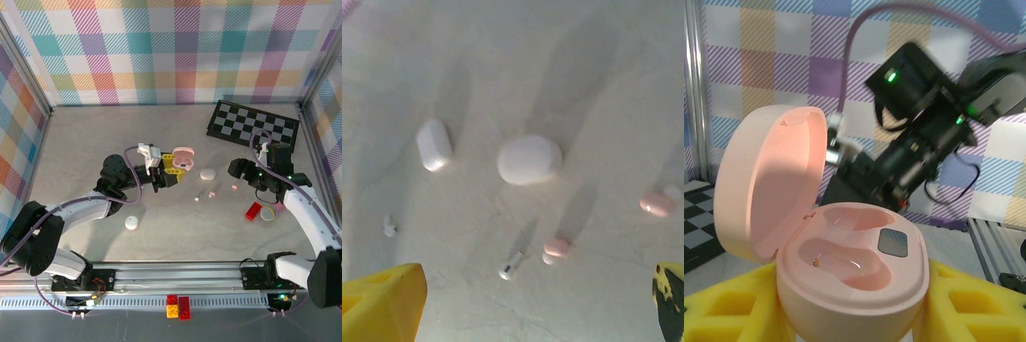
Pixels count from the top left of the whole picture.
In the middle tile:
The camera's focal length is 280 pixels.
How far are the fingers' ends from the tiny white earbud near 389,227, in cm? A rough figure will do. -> About 36cm.
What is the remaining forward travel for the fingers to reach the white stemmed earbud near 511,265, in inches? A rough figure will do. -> Approx. 5in.
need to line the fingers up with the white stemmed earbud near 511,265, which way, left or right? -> Left!
